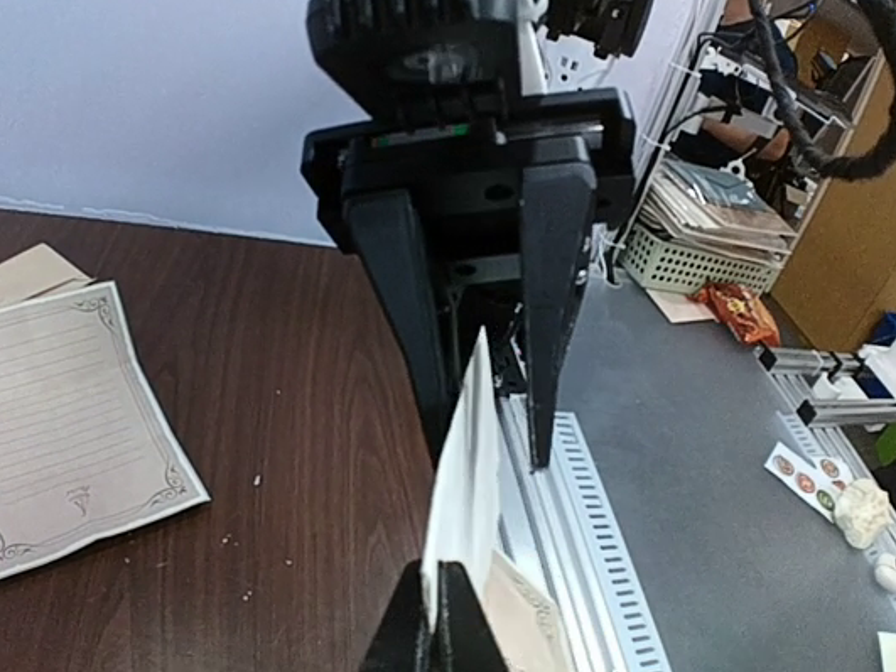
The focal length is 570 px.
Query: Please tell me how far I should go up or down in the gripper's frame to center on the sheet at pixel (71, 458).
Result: down by 7.5 in
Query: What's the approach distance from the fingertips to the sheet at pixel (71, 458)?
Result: 8.8 in
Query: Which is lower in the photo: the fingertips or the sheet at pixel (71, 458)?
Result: the fingertips
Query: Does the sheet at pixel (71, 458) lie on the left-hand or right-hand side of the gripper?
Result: left
